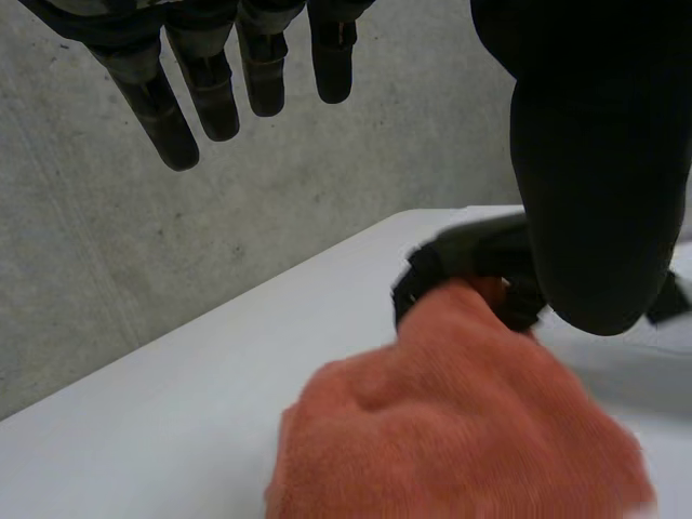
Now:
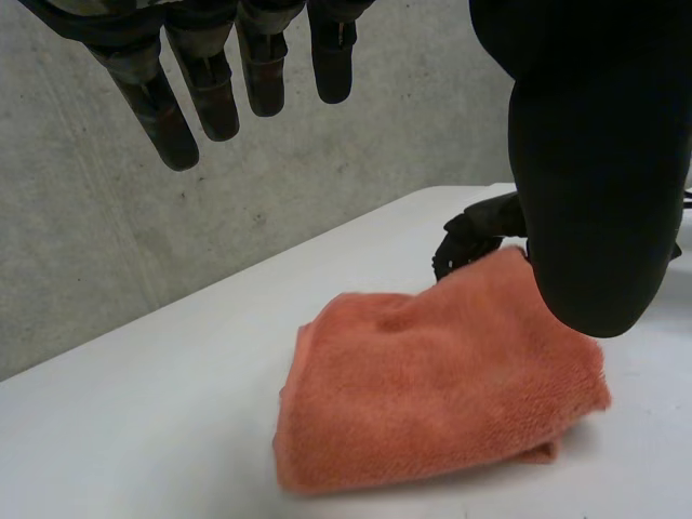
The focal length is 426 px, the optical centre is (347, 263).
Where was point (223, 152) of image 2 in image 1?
[199, 188]
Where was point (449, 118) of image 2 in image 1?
[421, 143]
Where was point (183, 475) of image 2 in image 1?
out of view
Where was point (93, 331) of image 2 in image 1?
[71, 375]
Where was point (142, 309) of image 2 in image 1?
[121, 350]
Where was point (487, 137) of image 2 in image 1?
[458, 159]
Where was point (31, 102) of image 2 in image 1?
[3, 148]
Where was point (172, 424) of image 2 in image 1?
[158, 475]
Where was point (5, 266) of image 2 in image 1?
out of view
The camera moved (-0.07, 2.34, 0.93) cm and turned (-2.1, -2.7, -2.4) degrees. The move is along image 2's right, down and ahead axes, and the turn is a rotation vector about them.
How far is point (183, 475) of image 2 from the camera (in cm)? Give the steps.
Same point in image 1: out of view, so can't triangulate
Estimated depth ~ 31.0 cm
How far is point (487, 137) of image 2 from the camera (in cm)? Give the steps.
Same point in image 1: (458, 159)
Lens distortion: small
With the camera's turn undone = (458, 159) rotated by (2.1, 2.7, 2.4) degrees = (486, 146)
Disparity in y = 146 - 137 = 9 px, too small to triangulate
Estimated depth ~ 113.6 cm
